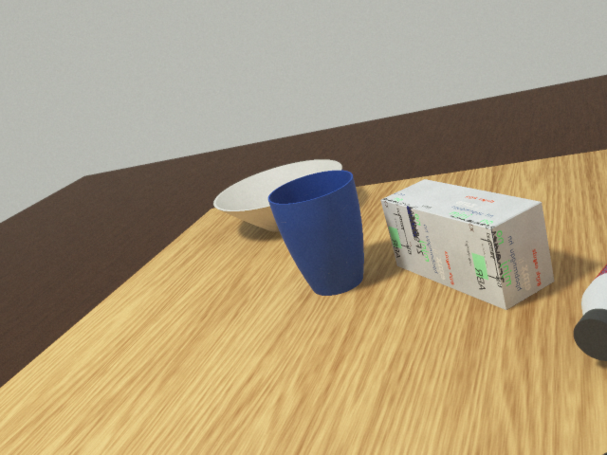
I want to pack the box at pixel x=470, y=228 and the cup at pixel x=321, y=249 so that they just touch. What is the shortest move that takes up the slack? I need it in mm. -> 20
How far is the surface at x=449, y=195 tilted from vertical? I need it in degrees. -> 90
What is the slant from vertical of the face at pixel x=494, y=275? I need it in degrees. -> 1
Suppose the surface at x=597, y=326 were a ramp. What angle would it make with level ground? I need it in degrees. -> 90
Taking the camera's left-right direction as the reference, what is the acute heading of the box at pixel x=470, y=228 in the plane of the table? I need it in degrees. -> 61
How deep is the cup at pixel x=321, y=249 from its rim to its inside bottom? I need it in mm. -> 94
